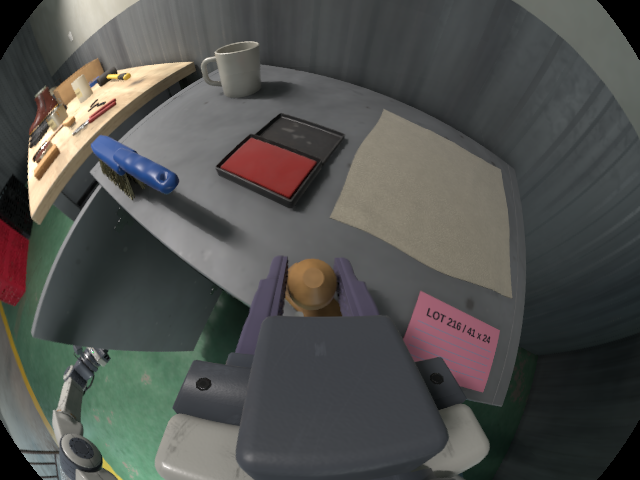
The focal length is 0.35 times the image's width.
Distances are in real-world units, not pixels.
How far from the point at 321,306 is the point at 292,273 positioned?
2.7 cm

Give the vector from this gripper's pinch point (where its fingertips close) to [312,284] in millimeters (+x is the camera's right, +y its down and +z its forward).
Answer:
(3, 4, -46)

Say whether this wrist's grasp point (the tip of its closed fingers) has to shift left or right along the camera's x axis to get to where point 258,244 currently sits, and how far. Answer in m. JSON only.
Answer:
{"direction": "left", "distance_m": 0.054}

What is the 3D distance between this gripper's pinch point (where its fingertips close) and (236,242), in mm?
91

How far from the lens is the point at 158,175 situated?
0.152 metres

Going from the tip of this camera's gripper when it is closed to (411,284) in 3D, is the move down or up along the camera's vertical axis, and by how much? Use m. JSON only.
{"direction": "down", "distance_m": 0.025}

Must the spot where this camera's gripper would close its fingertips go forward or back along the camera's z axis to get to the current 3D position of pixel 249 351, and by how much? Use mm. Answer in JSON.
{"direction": "back", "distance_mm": 95}

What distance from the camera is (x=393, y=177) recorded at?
0.266 meters

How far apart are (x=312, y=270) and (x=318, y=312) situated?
64mm

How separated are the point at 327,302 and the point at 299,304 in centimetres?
1.7

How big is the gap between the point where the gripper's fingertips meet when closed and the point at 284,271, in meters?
0.033

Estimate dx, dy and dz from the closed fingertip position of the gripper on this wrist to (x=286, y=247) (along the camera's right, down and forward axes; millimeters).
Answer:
(-26, -13, 47)

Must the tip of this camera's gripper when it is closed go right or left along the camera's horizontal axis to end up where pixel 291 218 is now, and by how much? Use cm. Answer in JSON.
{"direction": "left", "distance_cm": 2.3}

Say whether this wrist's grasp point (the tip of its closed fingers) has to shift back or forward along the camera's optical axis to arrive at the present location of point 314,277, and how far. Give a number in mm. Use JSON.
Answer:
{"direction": "back", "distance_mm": 44}

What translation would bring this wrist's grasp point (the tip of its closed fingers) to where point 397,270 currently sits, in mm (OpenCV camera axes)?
(85, 10, 45)

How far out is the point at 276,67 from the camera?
15.99 inches

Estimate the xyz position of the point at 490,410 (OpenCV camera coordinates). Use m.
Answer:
(1.085, 1.085, 0.799)

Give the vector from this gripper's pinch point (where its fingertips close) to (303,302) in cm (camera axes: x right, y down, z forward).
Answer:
(-0.3, 1.6, -4.3)

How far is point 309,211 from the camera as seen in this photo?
0.234 m

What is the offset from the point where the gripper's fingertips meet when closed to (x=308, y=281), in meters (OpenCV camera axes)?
(0.001, 0.003, -0.045)
